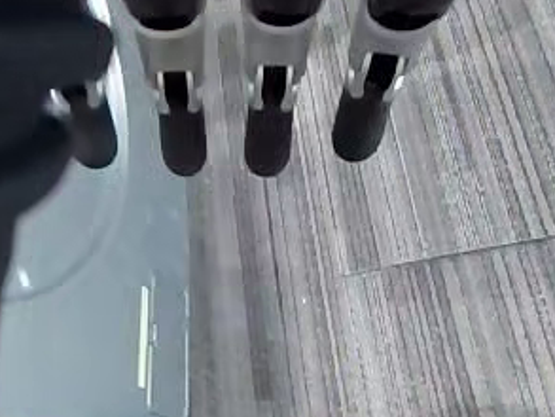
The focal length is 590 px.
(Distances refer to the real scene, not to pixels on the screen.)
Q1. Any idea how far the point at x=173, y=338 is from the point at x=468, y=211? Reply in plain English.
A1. It's about 12.8 in.

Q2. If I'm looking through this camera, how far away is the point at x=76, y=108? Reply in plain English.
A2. It's 5.8 in away.

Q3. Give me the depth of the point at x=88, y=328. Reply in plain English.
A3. Close to 16.5 in.

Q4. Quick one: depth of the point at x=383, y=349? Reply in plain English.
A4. Close to 22.4 in.

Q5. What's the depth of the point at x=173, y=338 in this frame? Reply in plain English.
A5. The camera is 22.6 in from the point at x=173, y=338.

